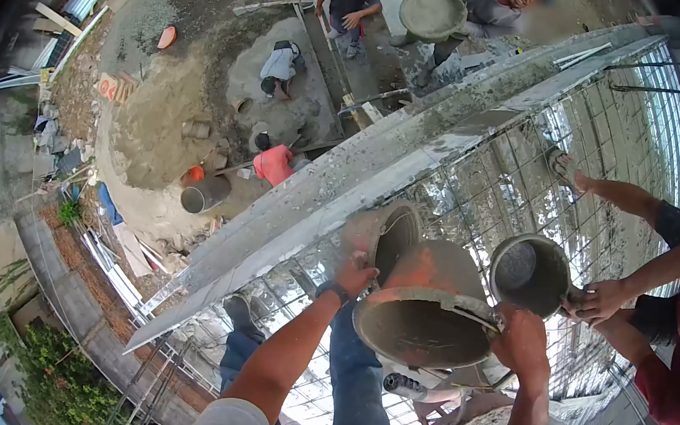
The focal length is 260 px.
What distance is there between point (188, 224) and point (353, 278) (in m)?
4.259

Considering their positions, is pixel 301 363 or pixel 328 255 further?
pixel 328 255

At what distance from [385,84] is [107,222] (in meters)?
6.351

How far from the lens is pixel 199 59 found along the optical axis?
3.419 meters

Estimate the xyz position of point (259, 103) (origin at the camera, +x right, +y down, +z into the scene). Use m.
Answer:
(-1.210, -1.649, 3.572)

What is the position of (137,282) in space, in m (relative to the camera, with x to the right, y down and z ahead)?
(-4.616, 1.456, 4.446)

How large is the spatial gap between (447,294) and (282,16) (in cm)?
420.6

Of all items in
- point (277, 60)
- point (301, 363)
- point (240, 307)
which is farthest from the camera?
point (277, 60)

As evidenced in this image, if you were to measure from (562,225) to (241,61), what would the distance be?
14.325 feet

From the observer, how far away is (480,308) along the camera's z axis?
34.7 centimetres

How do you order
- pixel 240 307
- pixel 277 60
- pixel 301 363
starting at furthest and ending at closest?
pixel 277 60
pixel 240 307
pixel 301 363

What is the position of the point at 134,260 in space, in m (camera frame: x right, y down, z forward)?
(-4.444, 0.915, 4.266)

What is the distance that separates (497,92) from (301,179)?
3.548 feet

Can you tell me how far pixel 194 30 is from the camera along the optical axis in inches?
131.07

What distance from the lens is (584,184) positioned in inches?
28.25

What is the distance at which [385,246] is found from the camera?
856 millimetres

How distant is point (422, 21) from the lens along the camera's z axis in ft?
2.622

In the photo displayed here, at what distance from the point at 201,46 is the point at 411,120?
170.95 inches

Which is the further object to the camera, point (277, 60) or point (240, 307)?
point (277, 60)

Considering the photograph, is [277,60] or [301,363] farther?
[277,60]

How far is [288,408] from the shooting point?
121.5 centimetres

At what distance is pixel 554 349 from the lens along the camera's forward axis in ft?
3.519

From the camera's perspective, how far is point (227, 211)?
13.386 feet
